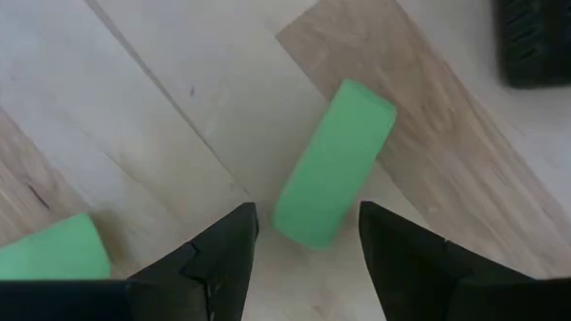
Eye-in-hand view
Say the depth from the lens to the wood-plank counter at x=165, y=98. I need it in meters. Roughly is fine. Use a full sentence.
From where the picture was taken, the wood-plank counter at x=165, y=98 is about 0.10 meters away.
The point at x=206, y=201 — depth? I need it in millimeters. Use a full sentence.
From the lens, the point at x=206, y=201 is about 102 millimeters away.
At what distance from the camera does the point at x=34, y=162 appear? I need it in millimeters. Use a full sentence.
In camera coordinates, the point at x=34, y=162 has a depth of 97 millimeters.
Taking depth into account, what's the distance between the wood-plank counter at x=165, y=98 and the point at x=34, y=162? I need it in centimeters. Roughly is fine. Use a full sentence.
The distance of the wood-plank counter at x=165, y=98 from the point at x=34, y=162 is about 5 centimeters.
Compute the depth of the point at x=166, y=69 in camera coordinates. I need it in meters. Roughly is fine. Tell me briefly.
The point at x=166, y=69 is at a depth of 0.10 meters.
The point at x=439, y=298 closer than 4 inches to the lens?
yes
